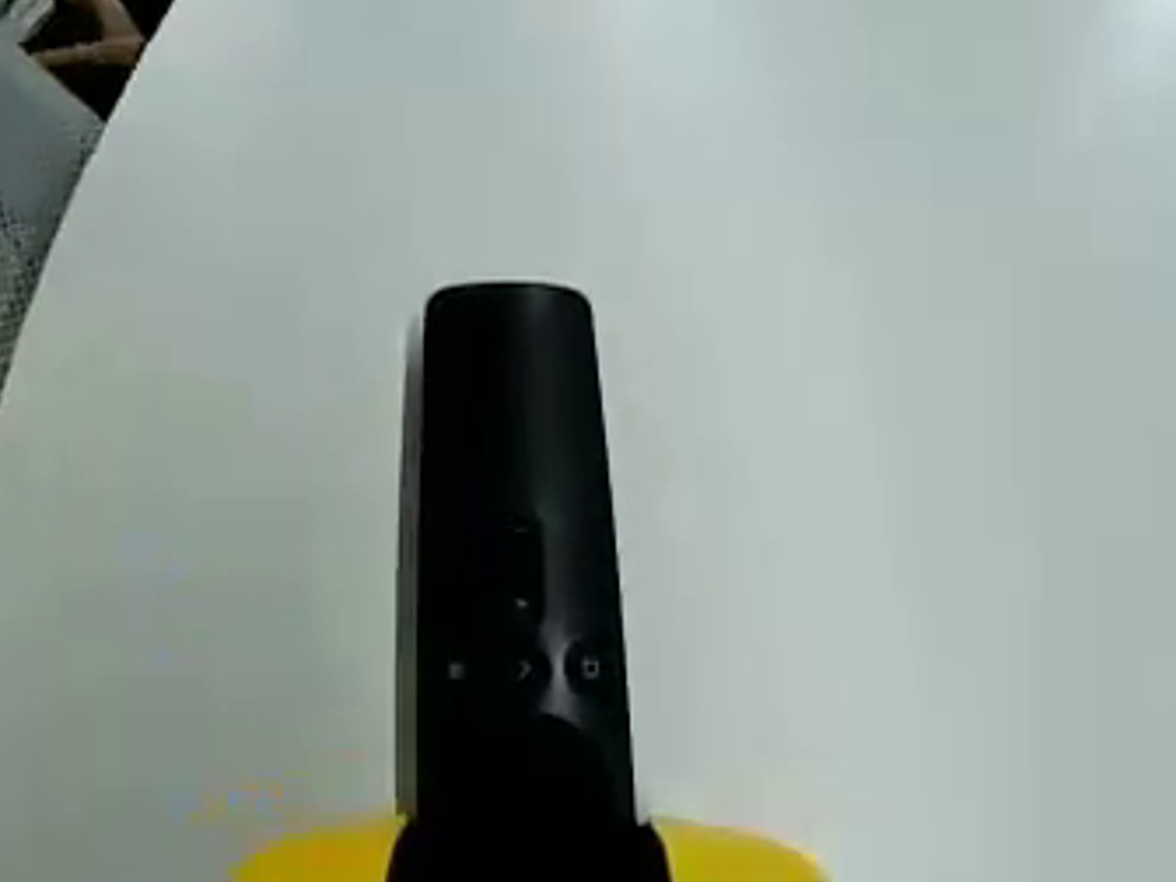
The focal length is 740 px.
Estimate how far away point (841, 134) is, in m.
0.205
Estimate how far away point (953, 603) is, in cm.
14.1
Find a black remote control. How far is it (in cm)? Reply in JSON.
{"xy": [530, 859], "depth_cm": 11.0}
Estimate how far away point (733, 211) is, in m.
0.188
